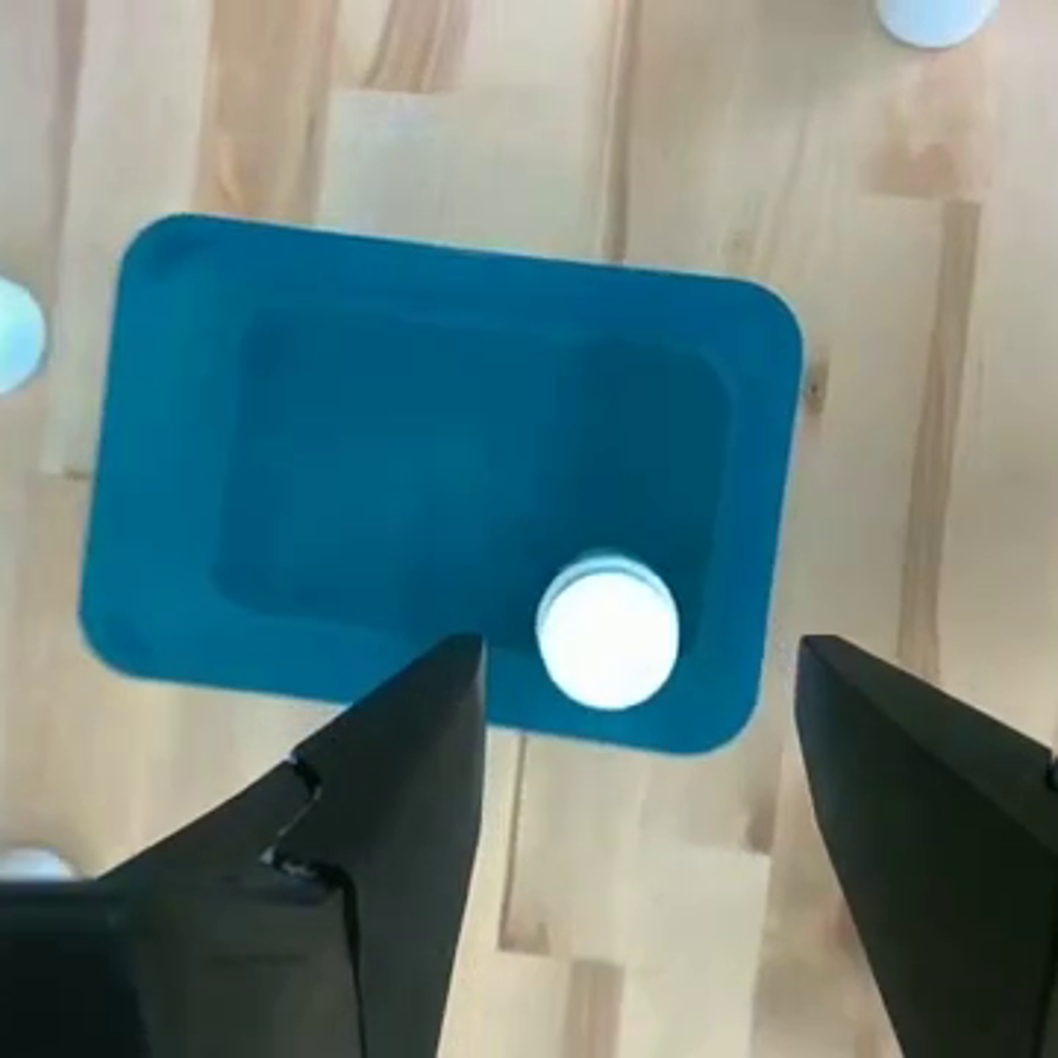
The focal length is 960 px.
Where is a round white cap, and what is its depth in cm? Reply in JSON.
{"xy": [606, 618], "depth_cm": 25.1}
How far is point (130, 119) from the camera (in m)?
0.327
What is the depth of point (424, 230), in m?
0.324
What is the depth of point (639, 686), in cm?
25.0
